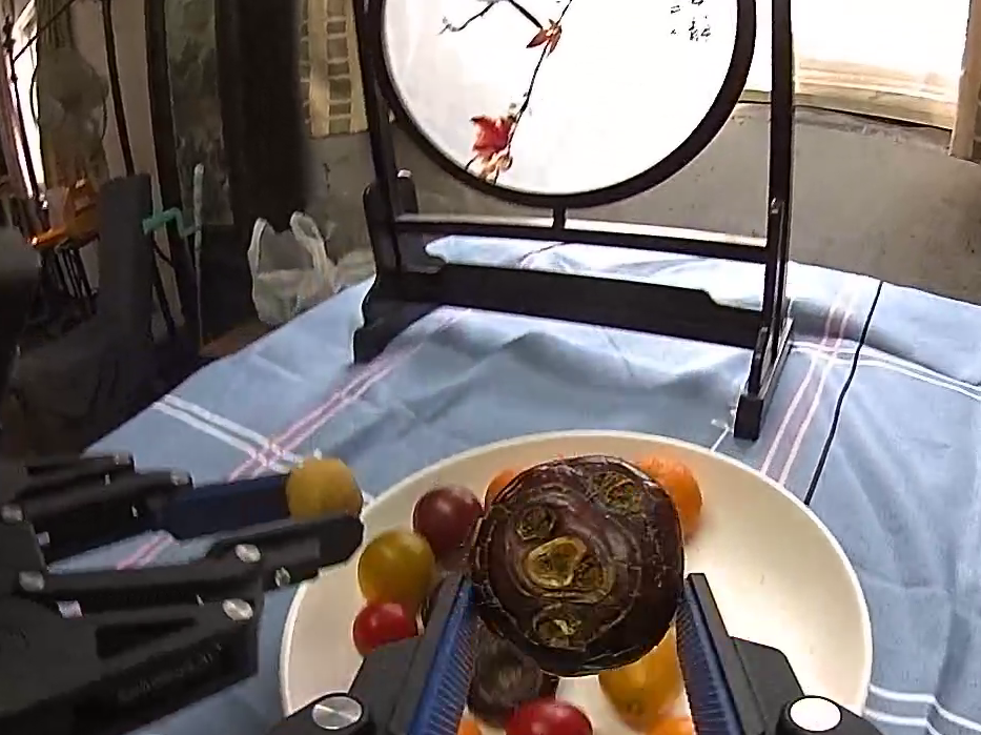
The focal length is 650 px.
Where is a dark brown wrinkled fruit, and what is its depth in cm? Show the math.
Position in the image: (576, 558)
Endpoints: (562, 460), (592, 672)
Size in the image = √((592 − 562)² + (672 − 460)²) = 214 px
Actual size ≈ 4.1 cm
Distance from the camera = focal length × actual size ÷ size in the image = 650 × 4.1 ÷ 214 = 12.5 cm
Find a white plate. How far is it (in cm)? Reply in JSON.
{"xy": [781, 577], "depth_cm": 29.7}
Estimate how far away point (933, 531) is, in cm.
33.0
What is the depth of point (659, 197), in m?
1.161
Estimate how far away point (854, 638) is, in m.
0.243
